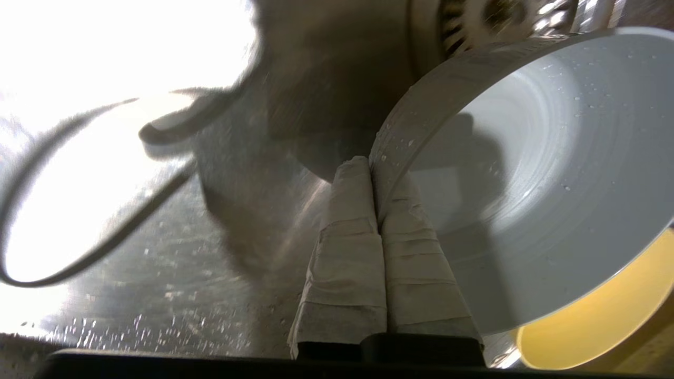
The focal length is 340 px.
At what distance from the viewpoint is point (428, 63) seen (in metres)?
0.193

